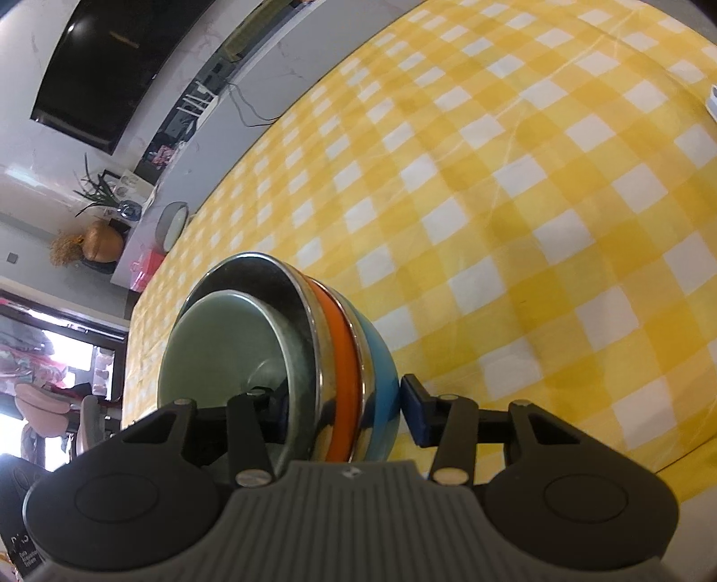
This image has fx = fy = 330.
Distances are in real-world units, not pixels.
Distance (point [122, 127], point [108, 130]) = 10 cm.
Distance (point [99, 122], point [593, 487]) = 225 cm.
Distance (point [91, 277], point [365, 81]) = 290 cm.
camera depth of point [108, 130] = 138 cm.
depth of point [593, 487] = 5 cm.
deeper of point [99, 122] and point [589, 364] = Point [99, 122].
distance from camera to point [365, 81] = 35 cm.
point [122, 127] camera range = 140 cm.
